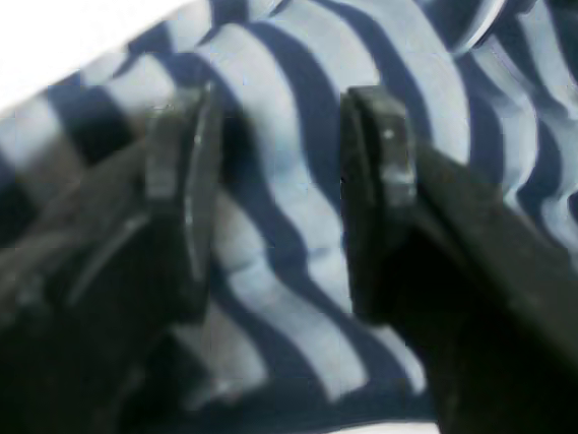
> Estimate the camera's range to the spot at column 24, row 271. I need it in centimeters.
About 6.8cm.
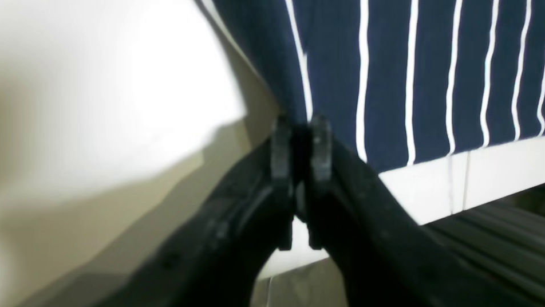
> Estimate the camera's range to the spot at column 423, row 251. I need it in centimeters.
About 5.8cm.
